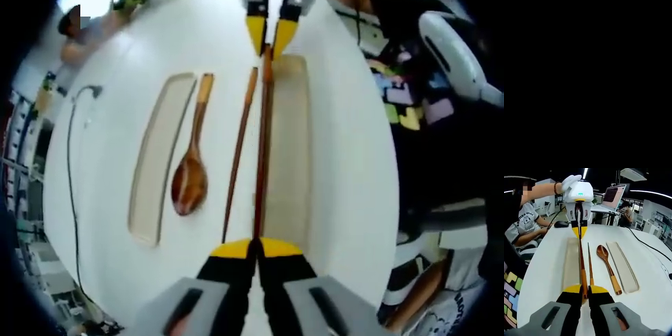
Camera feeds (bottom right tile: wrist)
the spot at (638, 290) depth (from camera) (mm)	152
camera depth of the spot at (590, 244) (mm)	298
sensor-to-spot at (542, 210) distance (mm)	2024
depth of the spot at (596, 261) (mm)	228
